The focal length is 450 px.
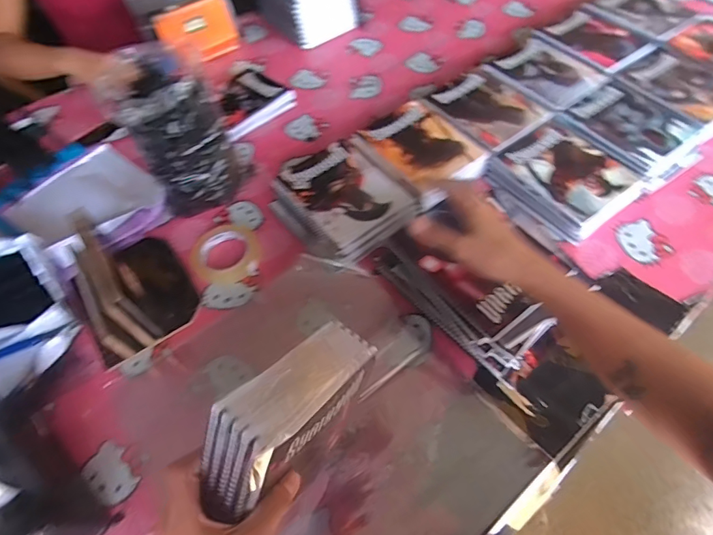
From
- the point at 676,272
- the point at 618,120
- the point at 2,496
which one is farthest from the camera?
the point at 618,120

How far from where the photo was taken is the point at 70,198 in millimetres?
891

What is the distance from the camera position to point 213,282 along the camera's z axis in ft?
2.47

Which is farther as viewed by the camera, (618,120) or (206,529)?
(618,120)

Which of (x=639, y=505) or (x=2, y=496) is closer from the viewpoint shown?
(x=2, y=496)

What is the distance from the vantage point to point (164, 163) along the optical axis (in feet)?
2.40

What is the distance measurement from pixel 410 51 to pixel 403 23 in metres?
0.14

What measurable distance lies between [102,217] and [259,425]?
0.64 m

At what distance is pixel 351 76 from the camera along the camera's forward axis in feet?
3.39

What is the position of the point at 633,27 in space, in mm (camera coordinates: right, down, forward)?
(604, -525, 927)

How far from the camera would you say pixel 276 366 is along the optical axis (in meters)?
0.40

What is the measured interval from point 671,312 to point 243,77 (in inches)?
37.72

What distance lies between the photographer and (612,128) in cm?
77.1

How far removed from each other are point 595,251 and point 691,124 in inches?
12.99

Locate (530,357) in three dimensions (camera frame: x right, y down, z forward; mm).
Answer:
(234, 121, 585)

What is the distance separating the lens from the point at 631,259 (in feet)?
2.21

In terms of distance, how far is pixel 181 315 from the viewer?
0.72 m

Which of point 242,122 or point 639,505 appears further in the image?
point 639,505

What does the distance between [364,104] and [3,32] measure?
0.82 meters

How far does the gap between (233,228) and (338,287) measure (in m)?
0.22

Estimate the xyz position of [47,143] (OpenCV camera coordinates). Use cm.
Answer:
(-64.3, -26.0, 102.1)

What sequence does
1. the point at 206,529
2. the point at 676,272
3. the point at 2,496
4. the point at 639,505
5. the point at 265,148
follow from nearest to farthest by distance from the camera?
the point at 206,529 < the point at 2,496 < the point at 676,272 < the point at 265,148 < the point at 639,505

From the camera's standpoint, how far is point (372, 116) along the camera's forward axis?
937 millimetres
